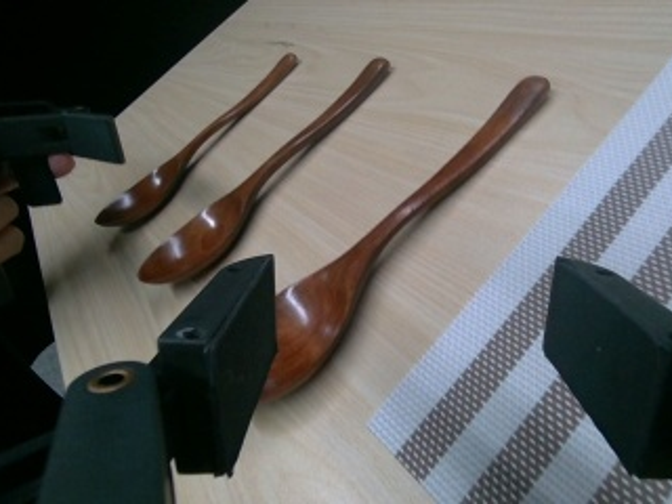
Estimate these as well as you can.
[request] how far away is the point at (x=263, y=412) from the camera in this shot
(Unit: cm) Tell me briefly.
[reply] The camera is separated from the point at (x=263, y=412) by 16.7 cm.
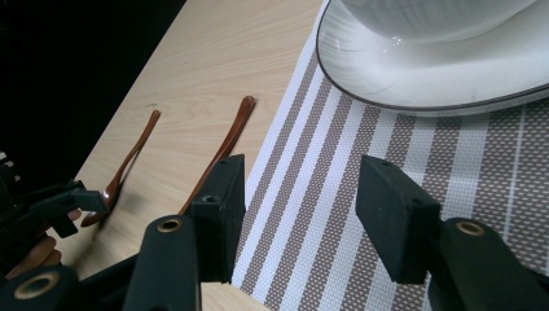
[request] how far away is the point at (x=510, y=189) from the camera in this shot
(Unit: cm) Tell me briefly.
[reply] The camera is separated from the point at (x=510, y=189) by 11.7 cm.
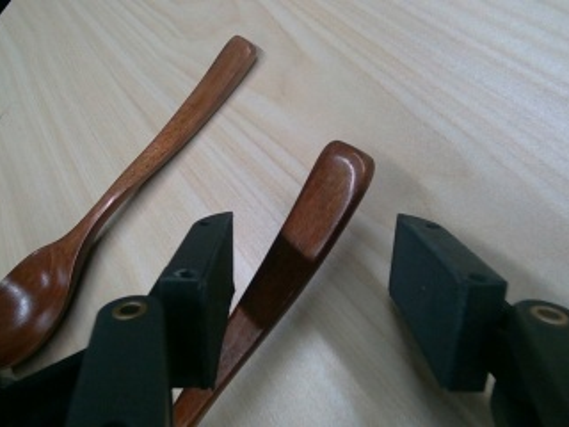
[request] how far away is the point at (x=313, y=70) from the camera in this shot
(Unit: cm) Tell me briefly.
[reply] The camera is separated from the point at (x=313, y=70) by 14.8 cm.
